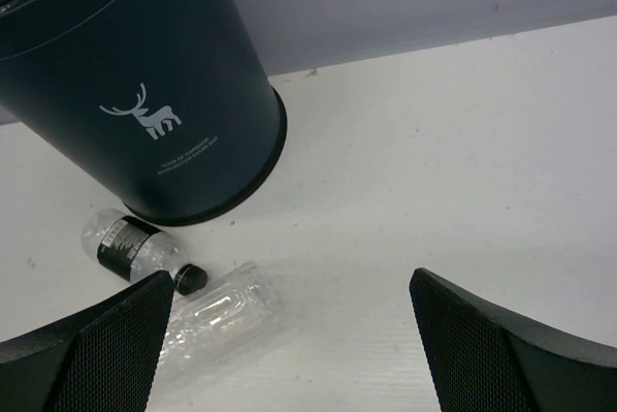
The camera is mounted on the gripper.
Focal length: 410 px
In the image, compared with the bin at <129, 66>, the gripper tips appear lower.
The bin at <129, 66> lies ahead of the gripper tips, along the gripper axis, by 18cm.
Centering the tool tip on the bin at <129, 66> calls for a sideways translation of 11cm left.
